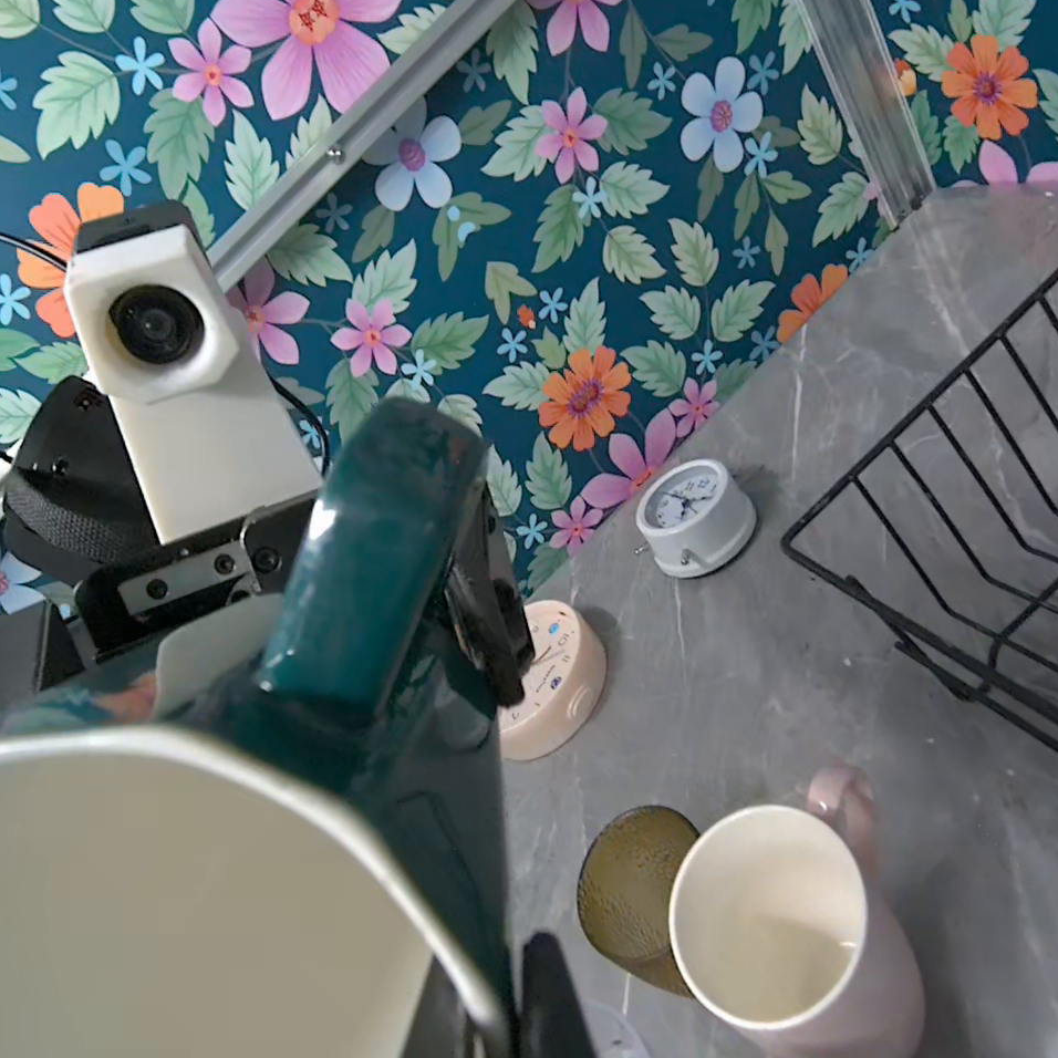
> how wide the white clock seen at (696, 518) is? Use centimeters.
Looks like 7.9cm.
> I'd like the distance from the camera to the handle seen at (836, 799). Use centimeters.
Approximately 31.6cm.
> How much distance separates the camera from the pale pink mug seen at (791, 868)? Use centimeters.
Its depth is about 32.6cm.
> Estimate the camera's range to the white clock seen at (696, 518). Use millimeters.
Close to 561mm.
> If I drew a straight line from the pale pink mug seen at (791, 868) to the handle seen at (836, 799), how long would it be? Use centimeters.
Around 3.6cm.
